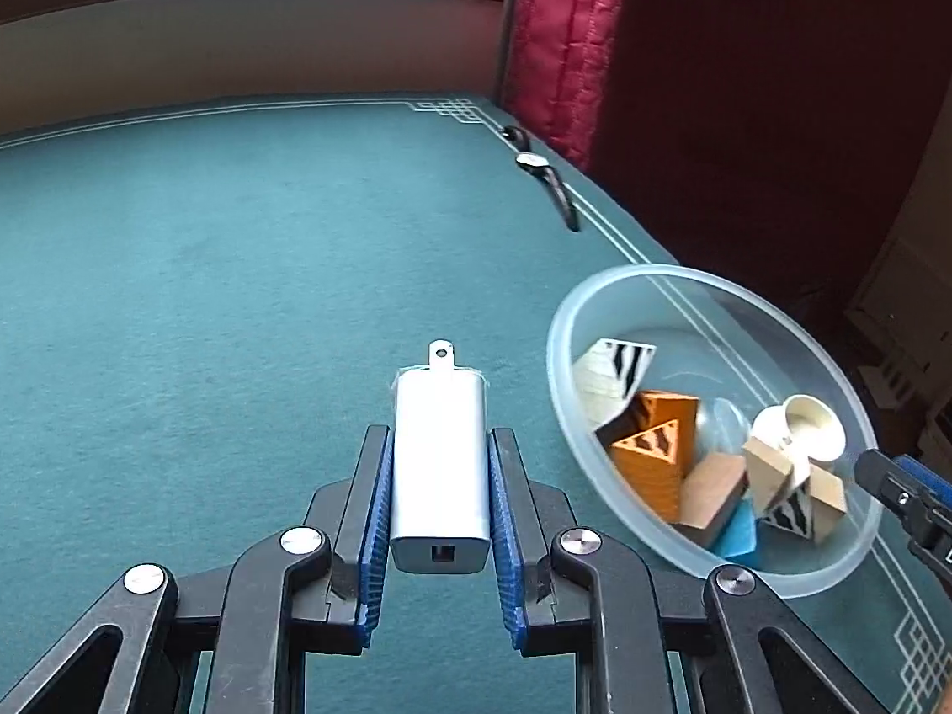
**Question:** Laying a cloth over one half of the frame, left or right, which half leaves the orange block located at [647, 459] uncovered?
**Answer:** Left

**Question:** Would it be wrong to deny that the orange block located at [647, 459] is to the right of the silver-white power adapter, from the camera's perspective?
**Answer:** Yes

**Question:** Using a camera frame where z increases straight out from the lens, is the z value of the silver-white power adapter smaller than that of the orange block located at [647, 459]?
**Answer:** Yes

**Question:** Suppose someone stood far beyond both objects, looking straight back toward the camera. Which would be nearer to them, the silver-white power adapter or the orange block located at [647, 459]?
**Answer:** The orange block

